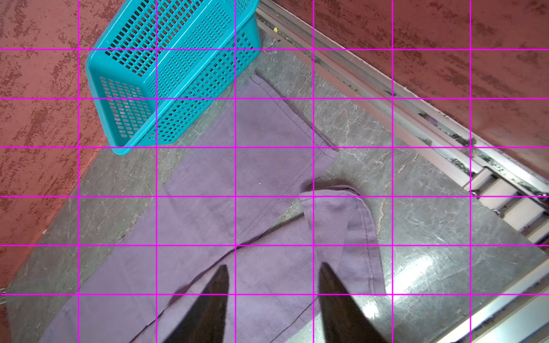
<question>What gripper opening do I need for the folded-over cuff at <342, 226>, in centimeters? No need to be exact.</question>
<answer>9 centimeters</answer>
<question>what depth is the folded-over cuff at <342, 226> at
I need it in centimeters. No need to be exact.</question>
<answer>29 centimeters</answer>
